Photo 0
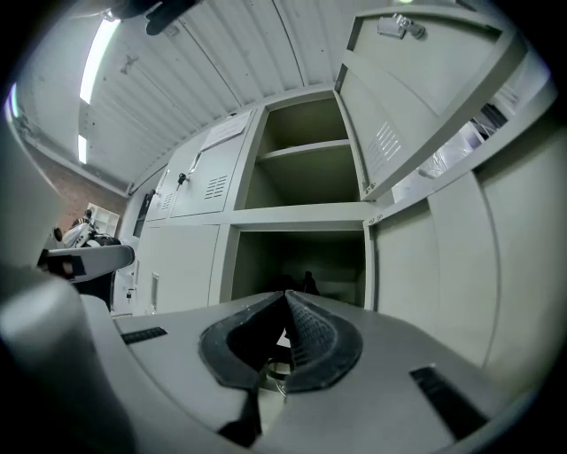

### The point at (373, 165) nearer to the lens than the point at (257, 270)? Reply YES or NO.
YES

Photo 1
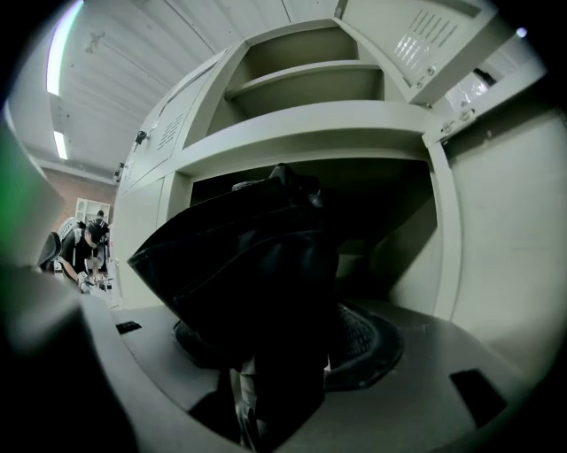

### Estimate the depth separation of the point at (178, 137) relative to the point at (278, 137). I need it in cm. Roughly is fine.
In this image, the point at (178, 137) is behind the point at (278, 137) by roughly 6 centimeters.

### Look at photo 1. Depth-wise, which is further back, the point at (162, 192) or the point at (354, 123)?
Measured from the camera, the farther of the point at (162, 192) and the point at (354, 123) is the point at (162, 192).

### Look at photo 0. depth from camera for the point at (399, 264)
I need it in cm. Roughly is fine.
From where the picture was taken, the point at (399, 264) is about 12 centimeters away.

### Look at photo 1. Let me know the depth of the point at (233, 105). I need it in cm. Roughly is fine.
The z-distance from the camera to the point at (233, 105) is 22 centimeters.

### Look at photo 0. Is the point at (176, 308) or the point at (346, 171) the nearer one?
Between the point at (176, 308) and the point at (346, 171), the one that comes first in depth is the point at (176, 308).

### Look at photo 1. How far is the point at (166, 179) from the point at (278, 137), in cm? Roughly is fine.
The point at (166, 179) and the point at (278, 137) sit about 16 centimeters from each other.

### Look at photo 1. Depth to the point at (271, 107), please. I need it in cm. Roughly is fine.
The camera sees the point at (271, 107) at a depth of 25 centimeters.

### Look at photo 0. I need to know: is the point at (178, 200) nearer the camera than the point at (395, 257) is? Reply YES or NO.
NO

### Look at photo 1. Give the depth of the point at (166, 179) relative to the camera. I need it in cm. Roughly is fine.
Looking through the camera, the point at (166, 179) is about 14 centimeters away.

